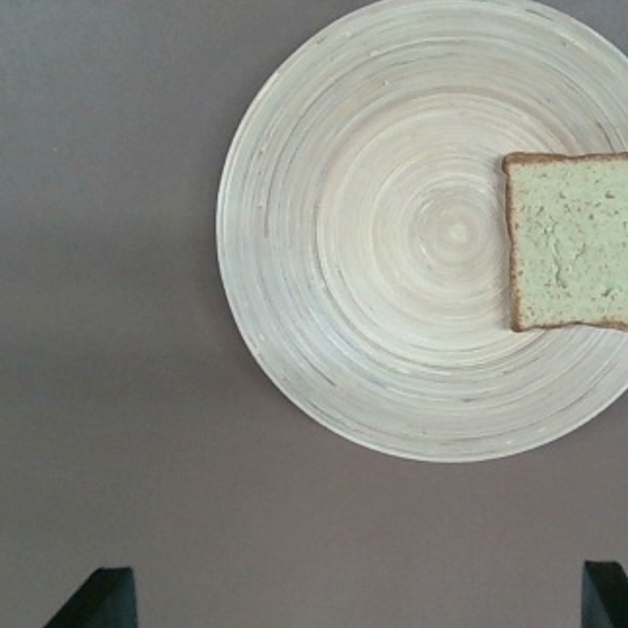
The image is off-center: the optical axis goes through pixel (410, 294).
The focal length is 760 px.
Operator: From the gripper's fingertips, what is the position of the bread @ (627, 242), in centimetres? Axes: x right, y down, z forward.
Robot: (14.3, -9.4, 29.9)
